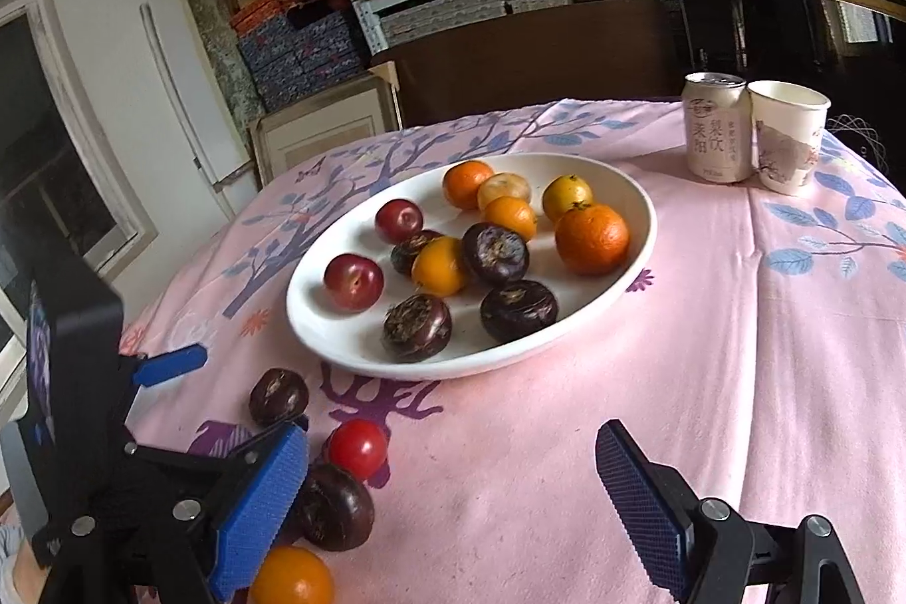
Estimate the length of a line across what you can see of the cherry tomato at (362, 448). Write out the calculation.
Actual size ≈ 2.8 cm
Edge pixels: (334, 431), (384, 462)
Size in pixels = √((384 - 334)² + (462 - 431)²) = 59 px
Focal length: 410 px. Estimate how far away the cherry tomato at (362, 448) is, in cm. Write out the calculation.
Distance = focal length · actual size / size in pixels = 410 · 2.8 / 59 = 19.5 cm
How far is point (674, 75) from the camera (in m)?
0.831
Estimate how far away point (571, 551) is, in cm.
13.7
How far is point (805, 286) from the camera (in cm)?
18.0
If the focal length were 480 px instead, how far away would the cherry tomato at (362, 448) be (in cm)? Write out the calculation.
Distance = focal length · actual size / size in pixels = 480 · 2.8 / 59 = 22.8 cm
